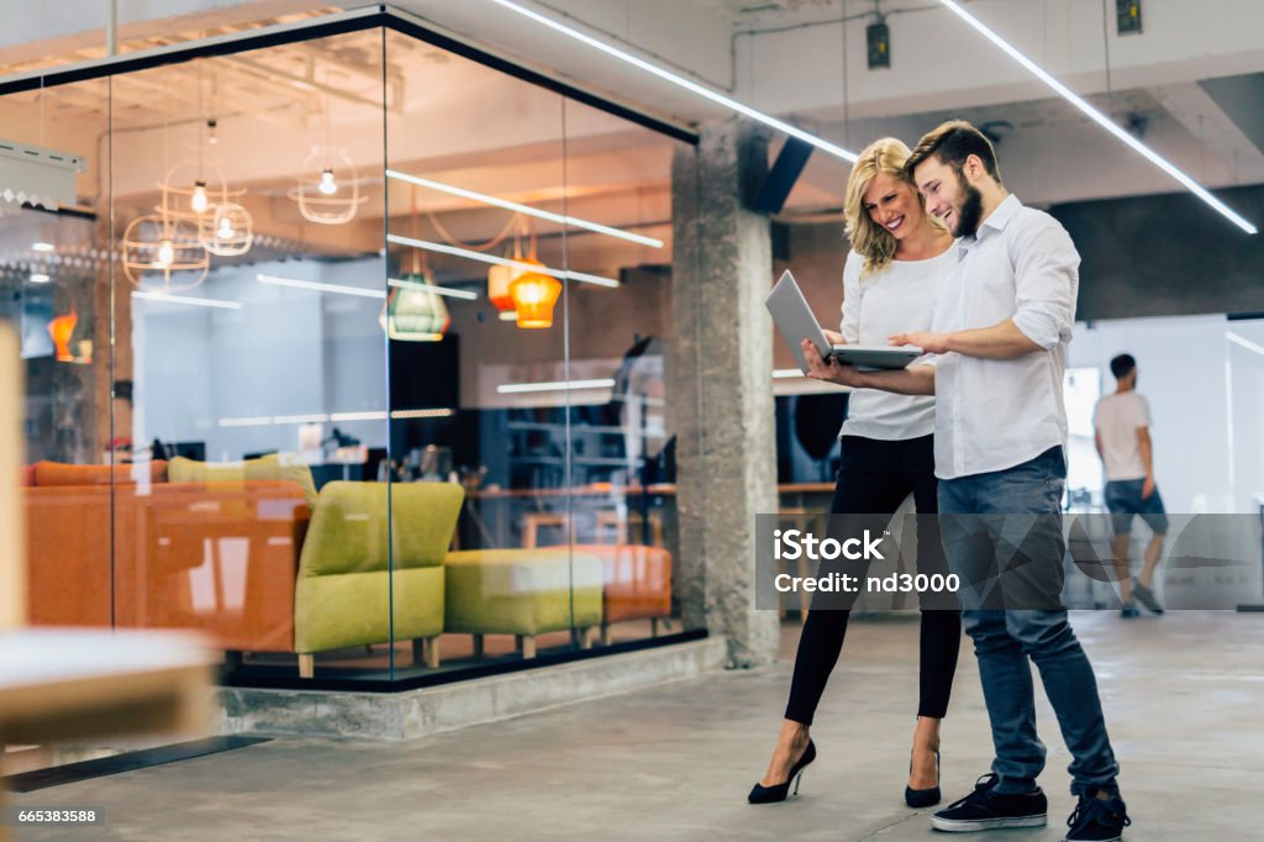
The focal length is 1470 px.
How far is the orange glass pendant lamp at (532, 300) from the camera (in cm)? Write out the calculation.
Edges: (535, 272), (535, 329)
Physical size ≈ 28.4 cm
Apparent size = 329 - 272 = 57 px
Distance = focal length × physical size / apparent size = 1470 × 28.4 / 57 = 732.4 cm
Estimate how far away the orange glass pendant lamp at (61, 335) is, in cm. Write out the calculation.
Edges: (71, 309), (64, 361)
Physical size ≈ 31.4 cm
Apparent size = √((71 - 64)² + (361 - 309)²) = 52 px
Distance = focal length × physical size / apparent size = 1470 × 31.4 / 52 = 887.7 cm
